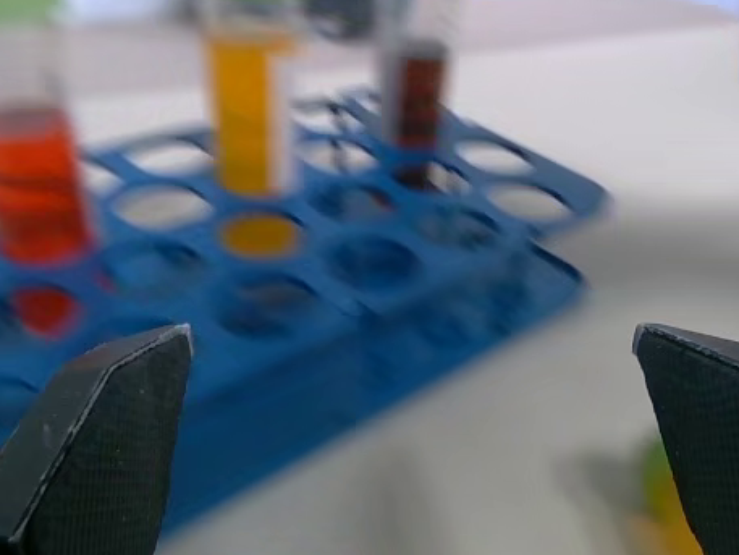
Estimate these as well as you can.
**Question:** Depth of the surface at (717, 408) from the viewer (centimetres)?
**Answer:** 7.9 centimetres

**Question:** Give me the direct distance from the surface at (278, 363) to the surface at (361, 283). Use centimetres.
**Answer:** 4.3 centimetres

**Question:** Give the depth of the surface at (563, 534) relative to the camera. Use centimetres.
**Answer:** 16.2 centimetres

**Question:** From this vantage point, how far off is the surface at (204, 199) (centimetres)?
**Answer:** 22.3 centimetres

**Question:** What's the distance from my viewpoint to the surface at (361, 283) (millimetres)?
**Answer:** 193 millimetres

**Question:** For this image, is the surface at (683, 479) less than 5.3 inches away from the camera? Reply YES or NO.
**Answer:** YES

